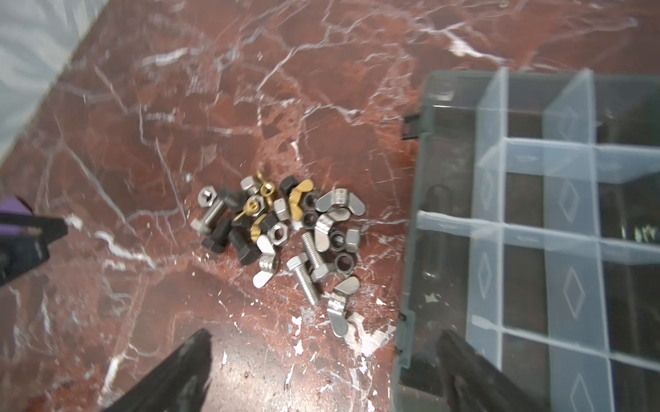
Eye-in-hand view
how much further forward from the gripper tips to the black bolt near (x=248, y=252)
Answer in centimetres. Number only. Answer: 14.4
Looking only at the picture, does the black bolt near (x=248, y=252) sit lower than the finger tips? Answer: no
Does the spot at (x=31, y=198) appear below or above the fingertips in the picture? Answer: above
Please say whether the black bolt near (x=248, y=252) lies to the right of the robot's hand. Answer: no
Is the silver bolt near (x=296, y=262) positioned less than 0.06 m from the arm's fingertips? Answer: no
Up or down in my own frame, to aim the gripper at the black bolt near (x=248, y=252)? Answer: down
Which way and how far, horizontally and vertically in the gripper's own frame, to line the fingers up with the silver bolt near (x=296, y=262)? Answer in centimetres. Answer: left 3.0, down 6.9
